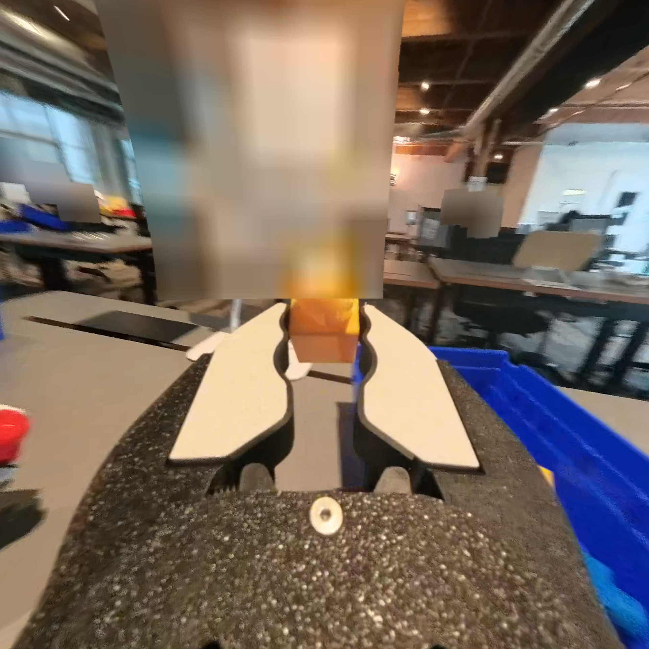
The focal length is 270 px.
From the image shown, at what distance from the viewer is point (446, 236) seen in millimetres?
2138

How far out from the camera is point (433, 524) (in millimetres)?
47

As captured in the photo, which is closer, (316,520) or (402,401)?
(316,520)

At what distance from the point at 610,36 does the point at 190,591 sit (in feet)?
14.351

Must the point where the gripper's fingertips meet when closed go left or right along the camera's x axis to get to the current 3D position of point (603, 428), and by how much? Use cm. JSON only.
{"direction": "right", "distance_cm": 24.6}

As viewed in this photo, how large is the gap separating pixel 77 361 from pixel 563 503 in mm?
690

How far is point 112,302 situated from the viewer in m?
0.734

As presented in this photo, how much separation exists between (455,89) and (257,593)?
257.39 inches

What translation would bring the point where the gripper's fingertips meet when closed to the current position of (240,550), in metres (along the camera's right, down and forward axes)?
(-0.013, 0.047, -0.099)

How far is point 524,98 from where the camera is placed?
3.947 meters

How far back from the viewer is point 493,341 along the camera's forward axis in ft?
6.548

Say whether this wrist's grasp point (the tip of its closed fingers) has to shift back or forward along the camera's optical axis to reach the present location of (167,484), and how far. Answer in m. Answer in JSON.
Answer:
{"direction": "back", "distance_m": 0.087}

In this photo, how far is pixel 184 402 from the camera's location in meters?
0.074

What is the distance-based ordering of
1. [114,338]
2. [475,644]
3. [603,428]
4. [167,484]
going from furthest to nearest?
[114,338] → [603,428] → [167,484] → [475,644]

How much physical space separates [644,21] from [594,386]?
9.247ft

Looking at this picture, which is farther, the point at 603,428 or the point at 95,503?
the point at 603,428

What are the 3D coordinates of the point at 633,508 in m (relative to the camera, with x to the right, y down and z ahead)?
(0.238, 0.142, 0.210)

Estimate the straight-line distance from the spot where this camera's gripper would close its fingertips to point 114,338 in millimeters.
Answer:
581

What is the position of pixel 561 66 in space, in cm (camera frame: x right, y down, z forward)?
(269.8, -294.5, 310.3)

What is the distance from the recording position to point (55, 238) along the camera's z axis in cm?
236.7

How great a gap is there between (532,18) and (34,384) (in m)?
4.906

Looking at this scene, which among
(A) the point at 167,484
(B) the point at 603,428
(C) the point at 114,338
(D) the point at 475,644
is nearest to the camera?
(D) the point at 475,644

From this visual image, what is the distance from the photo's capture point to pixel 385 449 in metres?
0.068

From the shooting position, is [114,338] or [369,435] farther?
[114,338]

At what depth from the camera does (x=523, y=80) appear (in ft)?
11.619

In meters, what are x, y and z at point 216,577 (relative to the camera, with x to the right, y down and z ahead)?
(-0.016, 0.038, 0.041)

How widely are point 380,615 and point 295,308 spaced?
91 mm
